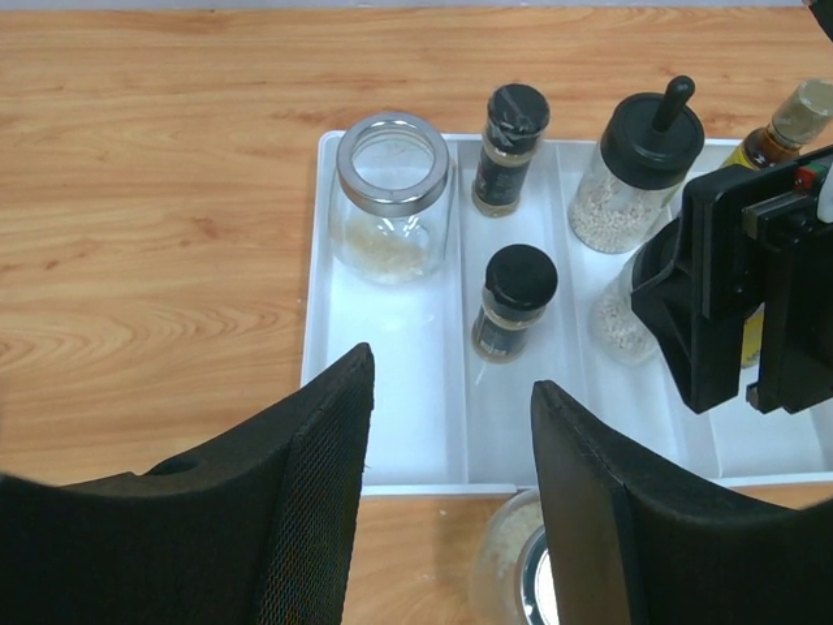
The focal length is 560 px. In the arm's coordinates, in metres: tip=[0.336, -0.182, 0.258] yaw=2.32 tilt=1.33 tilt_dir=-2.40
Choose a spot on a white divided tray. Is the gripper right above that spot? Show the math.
White divided tray: pixel (452, 400)
Where the gripper would land: (427, 508)
Error right in the image ≈ 0.014 m
Error up in the image ≈ 0.073 m
Image right, in the arm's axes = (cos(yaw), sin(yaw)) = (cos(2.32), sin(2.32)) = (-0.681, 0.732)
Image up, in the arm's axes = (-sin(yaw), cos(yaw)) = (-0.732, -0.681)
Move = error right * image right + error up * image up = 0.014 * (-0.681, 0.732) + 0.073 * (-0.732, -0.681) = (-0.063, -0.039) m
Goal = tip + move = (0.336, -0.182) + (-0.063, -0.039) = (0.273, -0.221) m
Distance to move = sqrt((-0.063)^2 + (-0.039)^2) = 0.074 m
Lined up (within 0.02 m)? 0.074 >= 0.02, so no
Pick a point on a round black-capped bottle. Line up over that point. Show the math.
Round black-capped bottle: pixel (517, 124)
Where the gripper would land: (427, 508)
Error right in the image ≈ 0.045 m
Error up in the image ≈ 0.219 m
Image right, in the arm's axes = (cos(yaw), sin(yaw)) = (cos(2.32), sin(2.32)) = (-0.681, 0.732)
Image up, in the arm's axes = (-sin(yaw), cos(yaw)) = (-0.732, -0.681)
Move = error right * image right + error up * image up = 0.045 * (-0.681, 0.732) + 0.219 * (-0.732, -0.681) = (-0.191, -0.116) m
Goal = tip + move = (0.336, -0.182) + (-0.191, -0.116) = (0.145, -0.298) m
Distance to move = sqrt((-0.191)^2 + (-0.116)^2) = 0.223 m
Lined up before the move (within 0.02 m)? 0.223 >= 0.02, so no
